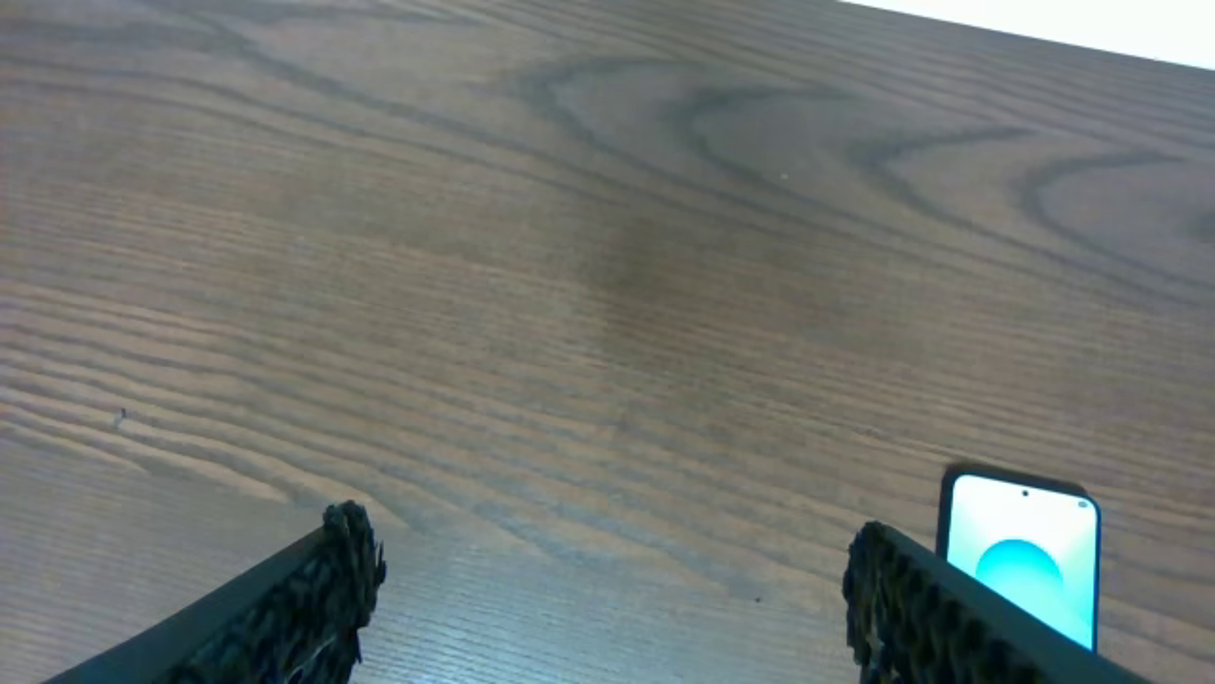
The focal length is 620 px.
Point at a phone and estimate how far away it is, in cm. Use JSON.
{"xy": [1018, 525], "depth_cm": 30.0}
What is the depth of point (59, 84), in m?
0.35
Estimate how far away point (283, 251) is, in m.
0.33
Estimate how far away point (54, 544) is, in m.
0.30
